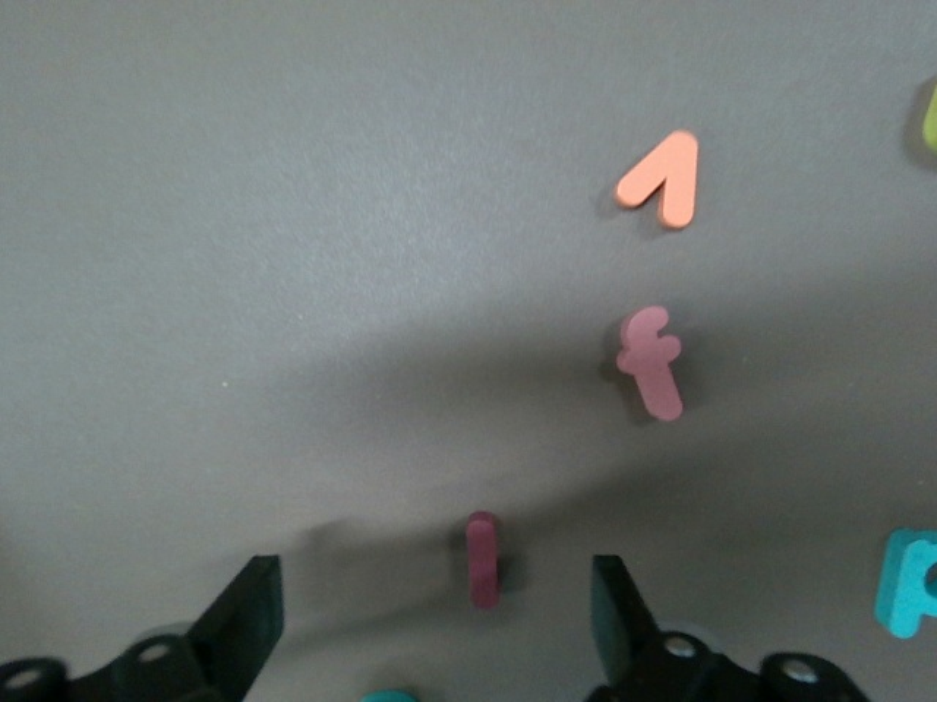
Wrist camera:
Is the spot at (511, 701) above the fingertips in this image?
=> No
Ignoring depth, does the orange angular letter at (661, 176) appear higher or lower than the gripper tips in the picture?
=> Higher
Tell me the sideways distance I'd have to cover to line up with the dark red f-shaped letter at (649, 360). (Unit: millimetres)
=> 60 millimetres right
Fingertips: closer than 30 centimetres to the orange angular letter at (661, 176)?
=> Yes
